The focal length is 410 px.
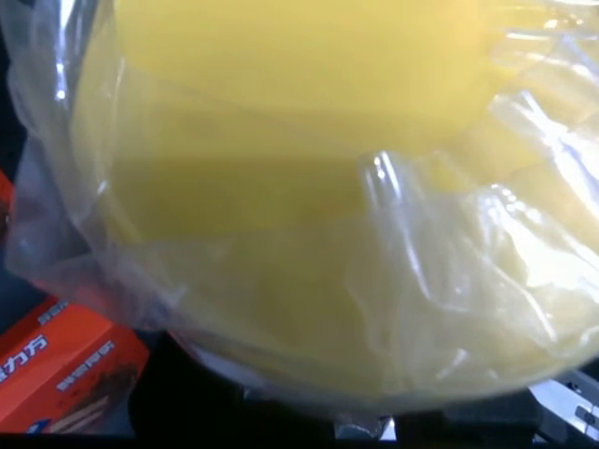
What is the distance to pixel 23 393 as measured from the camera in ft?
0.62

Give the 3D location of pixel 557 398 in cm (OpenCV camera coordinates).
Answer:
(27.4, 18.5, 44.4)

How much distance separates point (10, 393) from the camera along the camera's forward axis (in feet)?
0.62

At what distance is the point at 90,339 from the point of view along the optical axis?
21.0 centimetres

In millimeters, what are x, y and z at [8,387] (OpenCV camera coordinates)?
(-142, 80, 189)

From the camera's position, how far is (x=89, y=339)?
8.27 inches

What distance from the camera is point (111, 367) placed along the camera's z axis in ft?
0.77

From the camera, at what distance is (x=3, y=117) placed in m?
0.33

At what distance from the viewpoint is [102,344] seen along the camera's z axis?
0.22 m

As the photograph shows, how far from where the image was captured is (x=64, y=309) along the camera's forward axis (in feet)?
0.70

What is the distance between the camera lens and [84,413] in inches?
9.45
